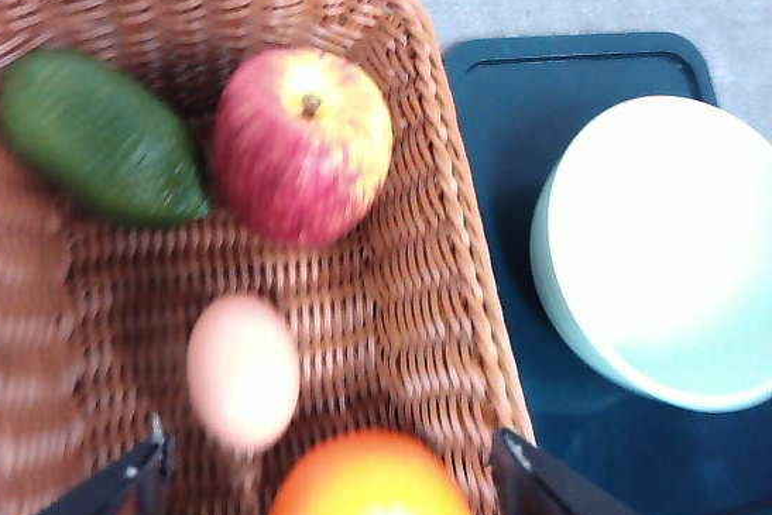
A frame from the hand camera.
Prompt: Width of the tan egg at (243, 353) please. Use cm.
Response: approx. 4.3 cm

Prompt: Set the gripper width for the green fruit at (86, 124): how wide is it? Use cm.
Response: approx. 4.7 cm

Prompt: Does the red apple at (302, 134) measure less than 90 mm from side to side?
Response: yes

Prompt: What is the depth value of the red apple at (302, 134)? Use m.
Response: approx. 0.226 m

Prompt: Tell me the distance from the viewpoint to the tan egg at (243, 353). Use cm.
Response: approx. 23.9 cm

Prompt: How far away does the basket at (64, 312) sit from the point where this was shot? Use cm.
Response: approx. 26.0 cm

